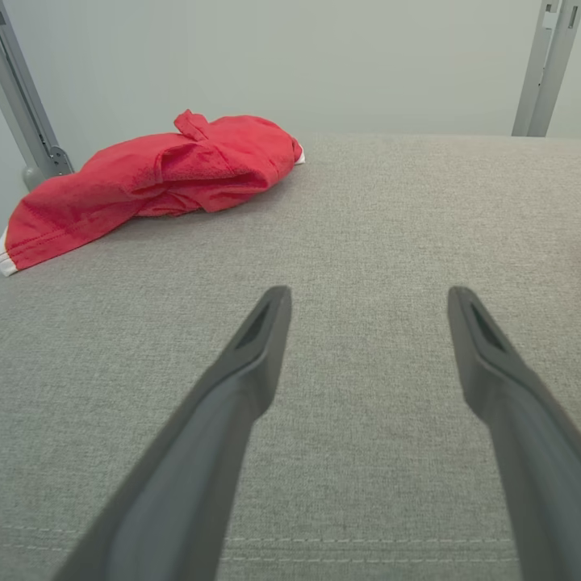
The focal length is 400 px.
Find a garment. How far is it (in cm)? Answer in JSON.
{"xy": [169, 174], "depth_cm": 28.8}
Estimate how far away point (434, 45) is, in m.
0.720
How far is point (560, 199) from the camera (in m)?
0.351
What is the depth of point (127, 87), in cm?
77.4
